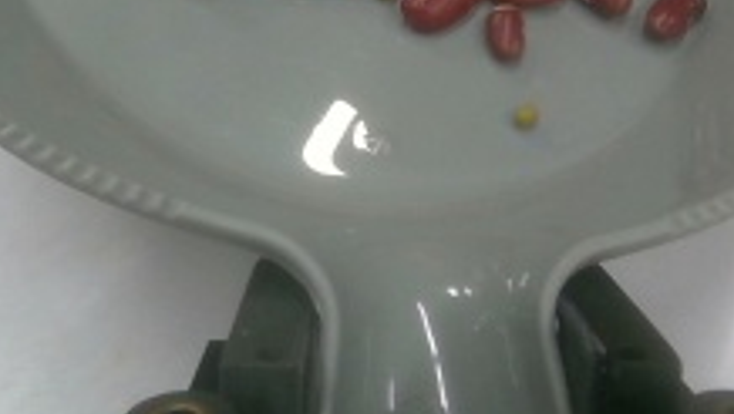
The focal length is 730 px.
Query: Depth to point column 449, row 18, please.
Result: approximately 140 mm
Query: Estimate depth: point column 58, row 58.
Result: approximately 120 mm
Query: Estimate the camera's range to point column 328, row 21.
Result: approximately 139 mm
Query: Taking 300 mm as the threshold, is point column 65, row 412 beyond it from the camera? Answer yes or no.
Result: no
Query: If you stretched a string from point column 328, row 21 straight to point column 65, row 412, how long would it be?
Result: approximately 86 mm
